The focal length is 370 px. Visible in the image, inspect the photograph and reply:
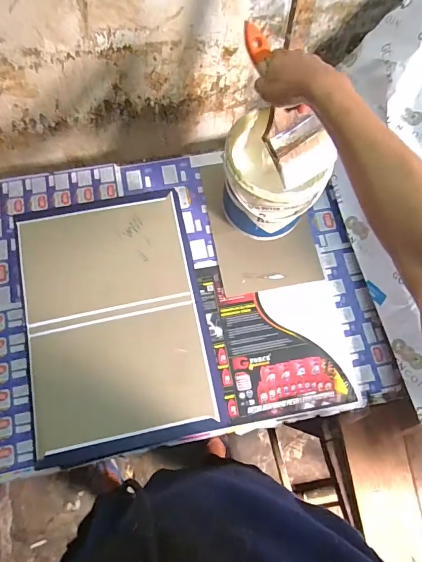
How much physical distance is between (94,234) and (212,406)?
357 mm

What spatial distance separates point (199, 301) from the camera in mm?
680

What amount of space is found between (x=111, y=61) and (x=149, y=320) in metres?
0.478

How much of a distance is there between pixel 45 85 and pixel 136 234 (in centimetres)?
33.0

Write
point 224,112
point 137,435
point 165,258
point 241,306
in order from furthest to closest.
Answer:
point 224,112 → point 241,306 → point 165,258 → point 137,435

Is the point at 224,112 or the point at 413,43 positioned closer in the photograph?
the point at 413,43

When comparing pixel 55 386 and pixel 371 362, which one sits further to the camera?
pixel 371 362

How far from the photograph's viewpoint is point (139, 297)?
26.33 inches

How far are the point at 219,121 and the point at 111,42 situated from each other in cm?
31.7

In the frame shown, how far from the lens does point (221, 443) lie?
53.87 inches

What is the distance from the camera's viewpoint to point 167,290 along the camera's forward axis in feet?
2.193

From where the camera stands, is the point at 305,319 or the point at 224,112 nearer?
the point at 305,319

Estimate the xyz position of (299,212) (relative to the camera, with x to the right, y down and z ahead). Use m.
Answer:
(0.160, -0.125, 0.669)

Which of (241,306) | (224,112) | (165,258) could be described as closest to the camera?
(165,258)

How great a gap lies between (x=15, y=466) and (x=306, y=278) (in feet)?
2.114

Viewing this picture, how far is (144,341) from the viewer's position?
62.3 centimetres

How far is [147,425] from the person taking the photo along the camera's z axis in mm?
598

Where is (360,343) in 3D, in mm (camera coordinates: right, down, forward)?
(293, 122, 726)

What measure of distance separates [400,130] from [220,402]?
57.4 centimetres

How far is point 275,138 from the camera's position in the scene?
51.0 cm

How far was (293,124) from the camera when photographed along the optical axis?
0.520 metres

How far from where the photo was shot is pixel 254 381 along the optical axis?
70.1cm

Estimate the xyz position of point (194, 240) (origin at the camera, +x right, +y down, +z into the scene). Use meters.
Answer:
(-0.036, -0.084, 0.778)
